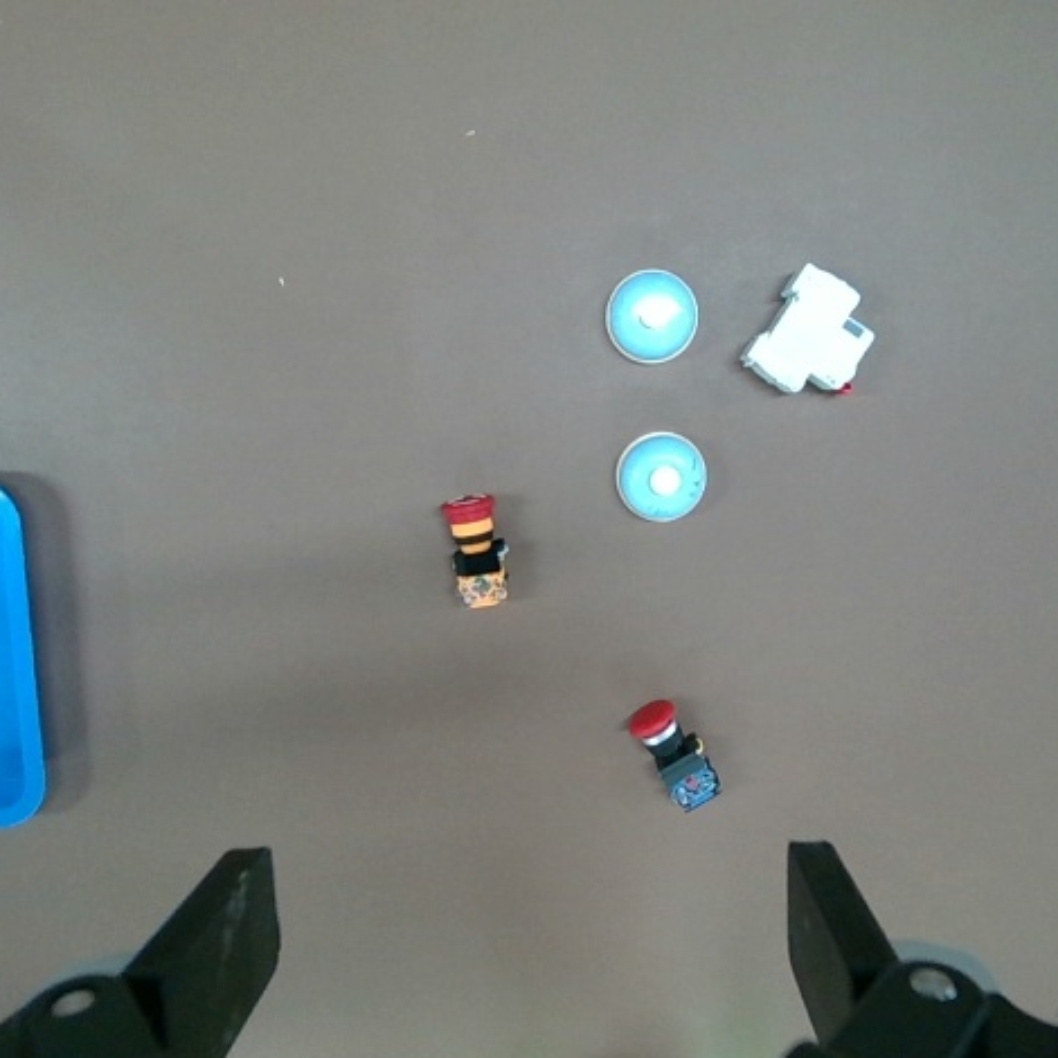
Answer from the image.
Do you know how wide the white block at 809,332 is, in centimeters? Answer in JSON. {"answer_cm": 7}
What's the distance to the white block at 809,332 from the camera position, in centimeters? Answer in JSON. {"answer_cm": 58}
